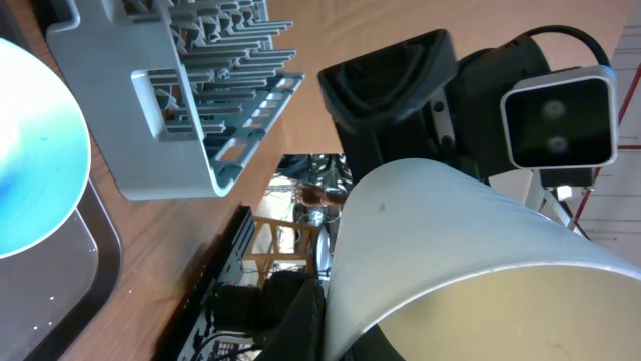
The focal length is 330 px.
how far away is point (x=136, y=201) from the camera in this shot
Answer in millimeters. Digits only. 345
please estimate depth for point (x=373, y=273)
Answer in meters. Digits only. 0.074
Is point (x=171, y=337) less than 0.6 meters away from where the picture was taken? Yes.
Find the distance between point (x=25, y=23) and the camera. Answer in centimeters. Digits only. 23.1
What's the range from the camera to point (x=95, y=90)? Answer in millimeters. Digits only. 265
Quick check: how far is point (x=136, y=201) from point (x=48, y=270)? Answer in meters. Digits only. 0.108
